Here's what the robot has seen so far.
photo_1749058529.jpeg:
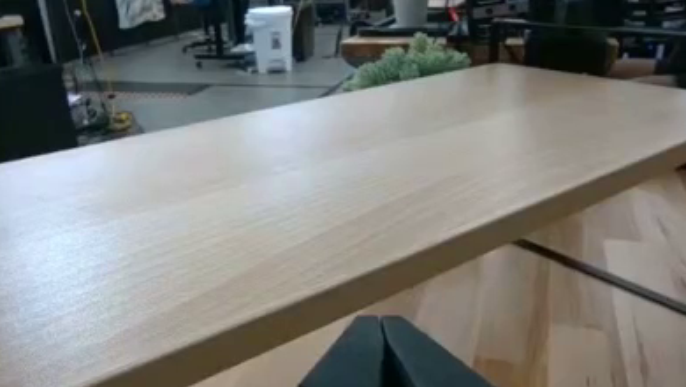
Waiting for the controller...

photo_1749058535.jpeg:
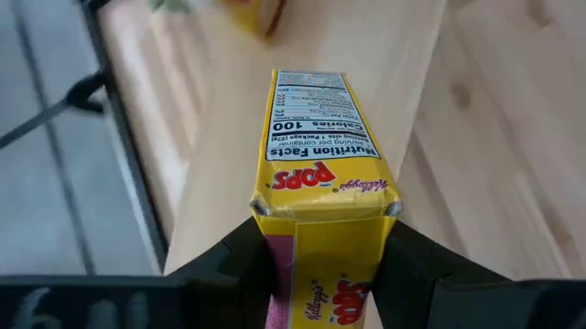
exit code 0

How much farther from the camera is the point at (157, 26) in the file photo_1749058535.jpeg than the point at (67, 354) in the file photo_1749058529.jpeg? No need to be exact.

35cm

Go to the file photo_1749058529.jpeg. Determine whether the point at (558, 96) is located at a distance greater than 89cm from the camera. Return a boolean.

false

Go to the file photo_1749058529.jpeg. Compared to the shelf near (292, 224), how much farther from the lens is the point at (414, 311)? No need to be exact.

20cm

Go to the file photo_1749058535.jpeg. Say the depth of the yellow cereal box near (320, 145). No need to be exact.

9cm

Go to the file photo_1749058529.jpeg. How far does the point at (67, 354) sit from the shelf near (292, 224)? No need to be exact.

9cm

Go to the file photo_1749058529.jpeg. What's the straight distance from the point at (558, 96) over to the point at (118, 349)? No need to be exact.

31cm

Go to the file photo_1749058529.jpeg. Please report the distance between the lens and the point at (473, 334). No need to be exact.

37cm

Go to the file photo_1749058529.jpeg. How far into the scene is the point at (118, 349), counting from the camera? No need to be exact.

14cm

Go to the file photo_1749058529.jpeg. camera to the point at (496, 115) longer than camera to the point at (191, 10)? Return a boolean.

false

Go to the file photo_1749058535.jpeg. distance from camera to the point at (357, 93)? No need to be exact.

25cm

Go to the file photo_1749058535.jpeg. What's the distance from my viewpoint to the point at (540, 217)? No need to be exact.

33cm

